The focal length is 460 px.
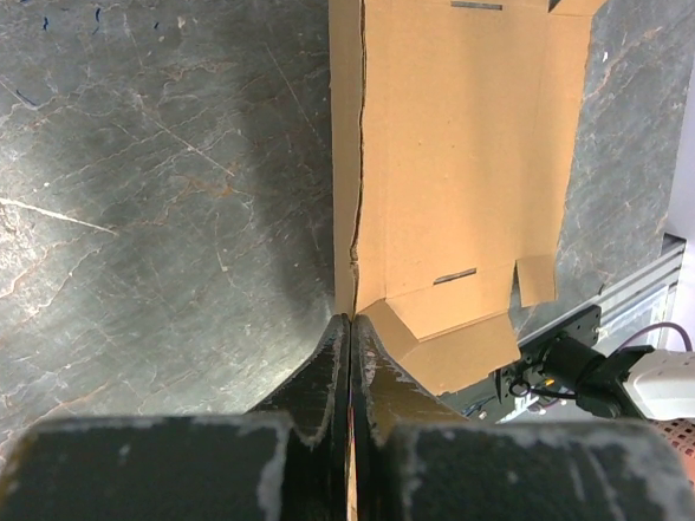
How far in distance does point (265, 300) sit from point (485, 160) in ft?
0.82

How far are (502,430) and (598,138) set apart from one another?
0.60 meters

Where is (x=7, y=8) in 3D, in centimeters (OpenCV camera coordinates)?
(-18.2, -13.5, 24.8)

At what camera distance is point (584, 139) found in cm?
52.5

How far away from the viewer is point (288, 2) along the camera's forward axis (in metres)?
0.32

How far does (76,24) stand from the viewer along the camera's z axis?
0.866ft

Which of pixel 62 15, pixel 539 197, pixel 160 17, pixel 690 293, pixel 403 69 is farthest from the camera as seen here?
pixel 690 293

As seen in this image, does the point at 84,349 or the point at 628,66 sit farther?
the point at 628,66

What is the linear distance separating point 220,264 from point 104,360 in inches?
4.26

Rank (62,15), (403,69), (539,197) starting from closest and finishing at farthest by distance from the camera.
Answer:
1. (62,15)
2. (403,69)
3. (539,197)

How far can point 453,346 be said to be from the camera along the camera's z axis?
1.658 ft

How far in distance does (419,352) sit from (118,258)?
30.6 cm

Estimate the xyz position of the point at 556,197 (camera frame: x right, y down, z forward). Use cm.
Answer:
(23.9, -7.2, 52.4)

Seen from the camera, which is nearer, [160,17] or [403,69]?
[160,17]

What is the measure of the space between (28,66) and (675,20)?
654 mm

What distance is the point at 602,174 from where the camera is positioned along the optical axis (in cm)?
56.2

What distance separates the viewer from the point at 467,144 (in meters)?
0.43

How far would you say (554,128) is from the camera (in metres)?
0.48

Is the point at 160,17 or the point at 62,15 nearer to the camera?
the point at 62,15

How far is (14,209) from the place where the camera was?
0.28 meters

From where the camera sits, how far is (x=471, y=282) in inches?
19.58

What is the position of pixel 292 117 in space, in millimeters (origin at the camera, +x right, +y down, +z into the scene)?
(-41, -107, 346)

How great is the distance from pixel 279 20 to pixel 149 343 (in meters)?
0.25
